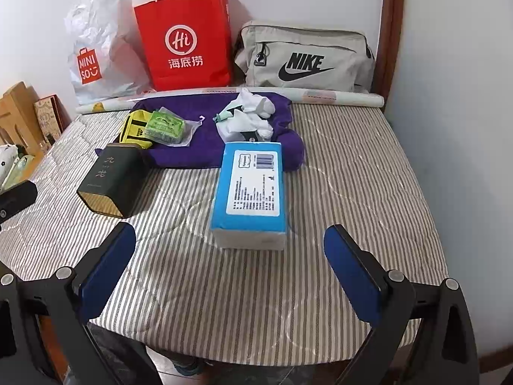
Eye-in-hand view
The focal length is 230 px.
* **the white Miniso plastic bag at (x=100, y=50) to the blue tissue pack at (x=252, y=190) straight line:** 540 mm.
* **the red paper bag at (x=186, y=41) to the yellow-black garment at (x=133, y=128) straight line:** 262 mm.
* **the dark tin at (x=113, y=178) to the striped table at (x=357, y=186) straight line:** 402 mm.
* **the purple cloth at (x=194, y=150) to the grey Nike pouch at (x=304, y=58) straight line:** 351 mm.
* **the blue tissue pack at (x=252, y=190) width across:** 89 mm.
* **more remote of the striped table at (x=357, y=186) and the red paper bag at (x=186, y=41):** The red paper bag.
